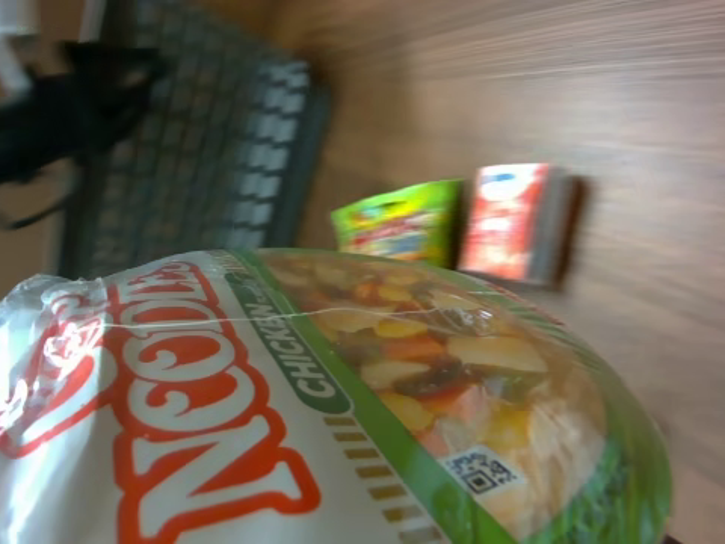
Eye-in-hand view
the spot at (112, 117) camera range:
37.0 cm
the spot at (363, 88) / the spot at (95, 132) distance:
30.1 cm
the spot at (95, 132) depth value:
36.1 cm
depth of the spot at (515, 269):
30.9 cm
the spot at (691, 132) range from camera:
26.7 cm
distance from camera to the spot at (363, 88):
55.7 cm
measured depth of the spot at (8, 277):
80.7 cm
